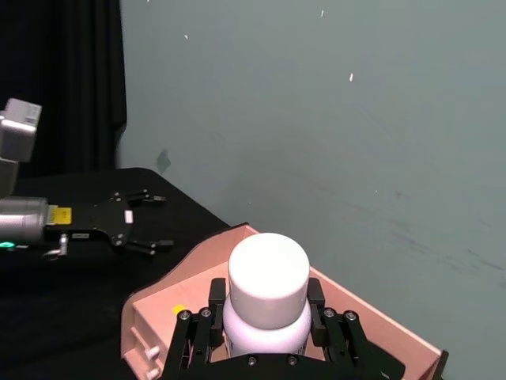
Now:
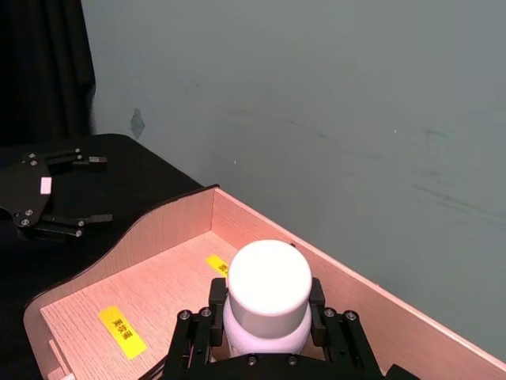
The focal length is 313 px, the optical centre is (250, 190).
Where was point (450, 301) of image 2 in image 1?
[413, 319]
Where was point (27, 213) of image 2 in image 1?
[119, 236]
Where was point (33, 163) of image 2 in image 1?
[118, 199]
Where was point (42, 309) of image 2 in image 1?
[134, 303]
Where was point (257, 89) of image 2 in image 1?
[273, 148]
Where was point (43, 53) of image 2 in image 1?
[87, 97]
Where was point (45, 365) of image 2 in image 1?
[125, 345]
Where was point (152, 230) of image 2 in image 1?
[203, 254]
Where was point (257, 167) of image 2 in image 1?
[268, 207]
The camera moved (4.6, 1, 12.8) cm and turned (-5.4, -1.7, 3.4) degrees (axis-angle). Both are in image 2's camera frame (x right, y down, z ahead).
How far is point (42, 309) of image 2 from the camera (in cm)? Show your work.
Same point in image 1: (134, 303)
Lens distortion: small
Corrected for the turn = (134, 303) rotated by (5.4, 1.7, -3.4) degrees = (153, 276)
Parallax in x = 153 - 42 = 111 px
Pixels from centre = 153 - 250 = -97 px
Depth = (focal length * move right - pixels from centre * move ahead) / parallax = (313 * 4.6 - (-97) * 12.8) / 111 = (1439.8 - (-1241.6)) / 111 = 2681.4 / 111 = 24.2 cm
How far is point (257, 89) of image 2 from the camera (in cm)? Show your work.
Same point in image 1: (273, 148)
Lens distortion: small
Corrected for the turn = (273, 148) rotated by (5.4, 1.7, -3.4) degrees = (279, 116)
Parallax in y = 116 - 89 = 27 px
Pixels from centre = 116 - 190 = -74 px
Depth = (focal length * move down - pixels from centre * move ahead) / parallax = (313 * 1 - (-74) * 12.8) / 27 = (313 - (-947.2)) / 27 = 1260.2 / 27 = 46.7 cm
